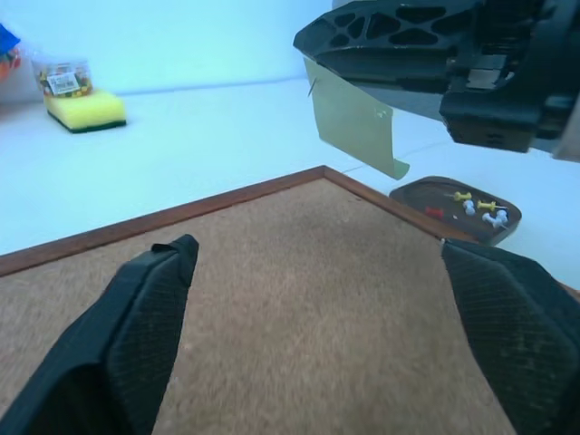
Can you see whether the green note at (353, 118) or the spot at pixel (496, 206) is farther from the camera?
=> the spot at pixel (496, 206)
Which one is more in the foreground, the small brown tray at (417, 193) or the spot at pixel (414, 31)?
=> the spot at pixel (414, 31)
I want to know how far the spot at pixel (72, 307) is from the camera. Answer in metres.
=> 0.171 metres
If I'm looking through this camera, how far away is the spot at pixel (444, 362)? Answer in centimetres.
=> 16.0 centimetres
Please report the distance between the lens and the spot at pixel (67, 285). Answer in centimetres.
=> 18.4 centimetres
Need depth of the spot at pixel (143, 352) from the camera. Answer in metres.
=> 0.068 metres
